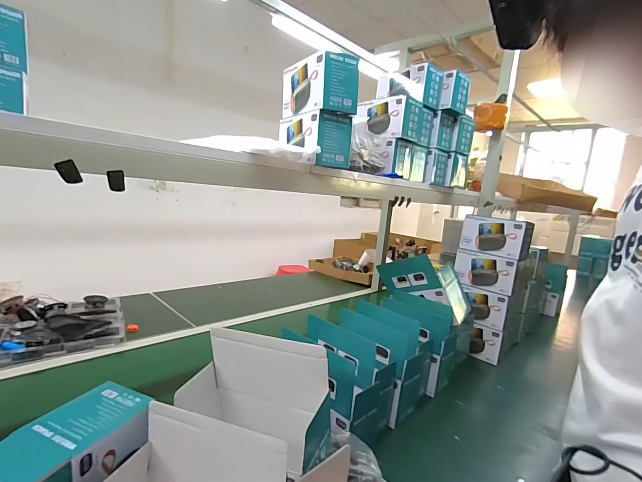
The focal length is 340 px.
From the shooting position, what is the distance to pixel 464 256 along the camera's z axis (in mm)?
1060

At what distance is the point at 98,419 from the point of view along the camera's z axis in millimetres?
392

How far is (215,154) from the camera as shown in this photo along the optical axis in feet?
1.84

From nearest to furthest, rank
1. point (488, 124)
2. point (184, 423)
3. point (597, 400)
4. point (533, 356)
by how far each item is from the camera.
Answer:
point (184, 423), point (597, 400), point (488, 124), point (533, 356)

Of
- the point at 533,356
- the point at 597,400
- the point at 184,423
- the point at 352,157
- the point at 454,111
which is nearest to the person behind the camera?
the point at 184,423

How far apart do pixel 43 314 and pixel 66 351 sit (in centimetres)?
22.1

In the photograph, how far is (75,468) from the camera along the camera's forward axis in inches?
13.31

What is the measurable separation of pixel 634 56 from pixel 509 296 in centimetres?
66.3

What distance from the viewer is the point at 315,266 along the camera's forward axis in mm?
1993

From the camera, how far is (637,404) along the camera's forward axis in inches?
16.57

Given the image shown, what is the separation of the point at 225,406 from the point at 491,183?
1.24 m

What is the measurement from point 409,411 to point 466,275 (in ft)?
1.64

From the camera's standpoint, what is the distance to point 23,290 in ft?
6.64

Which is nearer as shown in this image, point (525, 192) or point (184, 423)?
point (184, 423)

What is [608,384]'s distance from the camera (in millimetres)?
456

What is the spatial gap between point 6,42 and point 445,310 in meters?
1.00

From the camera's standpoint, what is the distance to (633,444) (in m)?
0.42

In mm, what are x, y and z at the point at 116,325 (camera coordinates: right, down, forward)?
(-588, 244, 975)

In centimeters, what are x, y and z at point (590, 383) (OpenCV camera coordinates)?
(38.6, 20.3, 48.5)

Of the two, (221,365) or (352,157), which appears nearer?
(221,365)

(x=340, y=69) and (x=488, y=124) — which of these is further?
(x=488, y=124)

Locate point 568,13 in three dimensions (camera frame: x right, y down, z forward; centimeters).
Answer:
(26.3, -24.2, 35.9)

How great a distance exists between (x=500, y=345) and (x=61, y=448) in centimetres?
104.5
